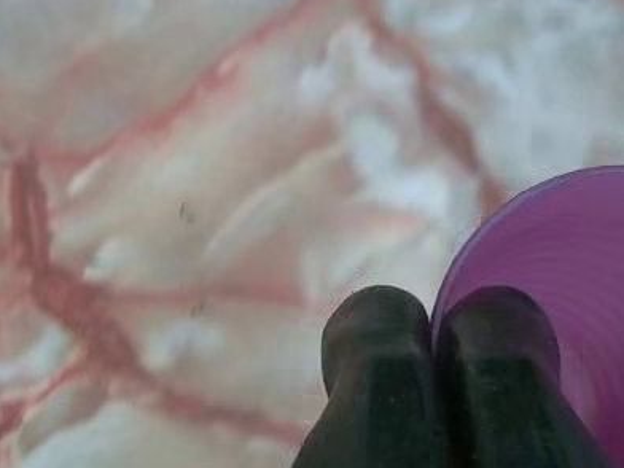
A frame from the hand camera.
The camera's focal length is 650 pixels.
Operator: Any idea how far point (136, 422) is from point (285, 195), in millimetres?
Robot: 86
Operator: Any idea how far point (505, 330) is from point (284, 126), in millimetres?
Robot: 166
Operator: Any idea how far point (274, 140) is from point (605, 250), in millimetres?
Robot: 139
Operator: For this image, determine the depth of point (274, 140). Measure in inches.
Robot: 9.2
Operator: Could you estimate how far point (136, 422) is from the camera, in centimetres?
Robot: 18.4
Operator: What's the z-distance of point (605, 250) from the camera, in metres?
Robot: 0.117
